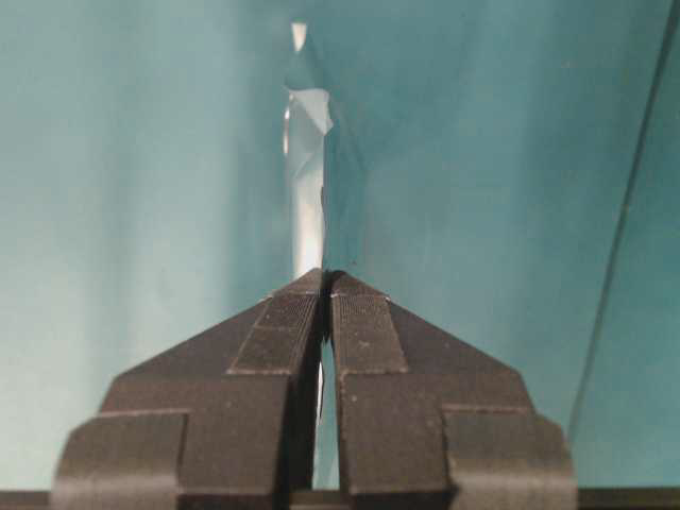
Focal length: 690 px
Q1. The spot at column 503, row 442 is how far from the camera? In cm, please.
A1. That's 7.7 cm.

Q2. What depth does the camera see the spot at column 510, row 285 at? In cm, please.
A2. I'd say 33.6 cm.

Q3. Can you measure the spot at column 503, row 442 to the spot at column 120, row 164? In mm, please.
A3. approx 262 mm

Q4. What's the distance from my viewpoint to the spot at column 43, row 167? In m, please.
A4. 0.303 m or so.

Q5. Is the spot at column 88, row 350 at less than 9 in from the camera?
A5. No

